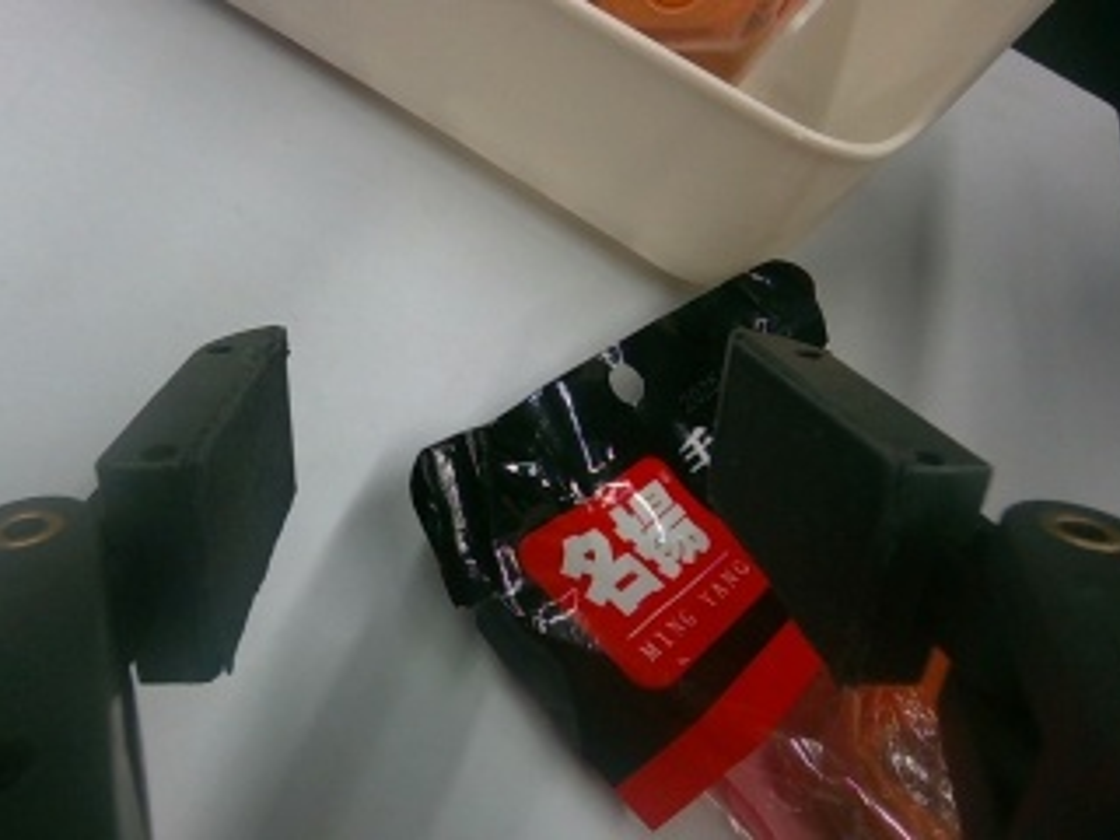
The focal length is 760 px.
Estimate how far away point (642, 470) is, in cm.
14.6
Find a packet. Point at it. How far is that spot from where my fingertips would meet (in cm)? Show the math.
Where the fingertips would meet: at (488, 387), depth: about 10.8 cm
Packet: at (600, 572), depth: about 12.8 cm
Forward = object depth - fingertip depth = 12.8 - 10.8 = 2.0 cm
Right of the fingertips: about 2.0 cm
Down from the fingertips: about 3.0 cm
Straight-line distance = sqrt(forward^2 + right^2 + down^2) = sqrt(2.0^2 + 2.0^2 + 3.0^2) = 4.1 cm
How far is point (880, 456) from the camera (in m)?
0.072
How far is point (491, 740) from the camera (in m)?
0.121
